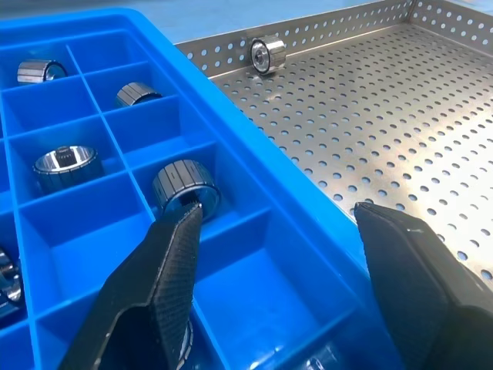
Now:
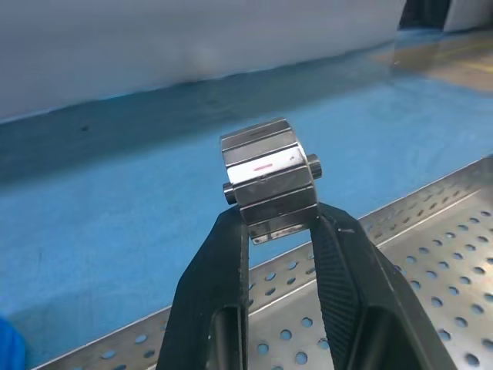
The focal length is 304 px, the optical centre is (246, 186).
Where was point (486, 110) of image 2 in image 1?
out of view
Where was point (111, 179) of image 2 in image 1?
[151, 11]
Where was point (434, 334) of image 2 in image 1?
on the gripper
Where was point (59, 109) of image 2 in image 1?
out of view
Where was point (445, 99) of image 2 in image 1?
out of view
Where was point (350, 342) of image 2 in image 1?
on the gripper
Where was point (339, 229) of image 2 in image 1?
on the gripper
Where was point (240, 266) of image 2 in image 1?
on the gripper
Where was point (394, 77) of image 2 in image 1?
out of view
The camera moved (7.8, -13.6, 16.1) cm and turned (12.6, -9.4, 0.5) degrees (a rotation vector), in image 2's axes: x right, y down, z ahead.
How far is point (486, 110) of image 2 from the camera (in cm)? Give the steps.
Match in image 1: out of view, so can't triangulate
Depth ≈ 38.5 cm
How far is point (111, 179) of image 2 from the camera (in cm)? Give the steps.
Match in image 1: (151, 11)
Lens distortion: small
With the camera's turn undone = (151, 11) rotated by (-12.6, 9.4, -0.5) degrees = (209, 96)
Parallax in x = 209 − 111 = 98 px
Pixels from centre = 209 − 246 = -37 px
Depth = (focal length × move right − pixels from centre × move ahead) ÷ parallax = (304 × 7.8 − (-37) × 16.1) ÷ 98 = (2371.2 − (-595.7)) ÷ 98 = 2966.9 ÷ 98 = 30.3 cm
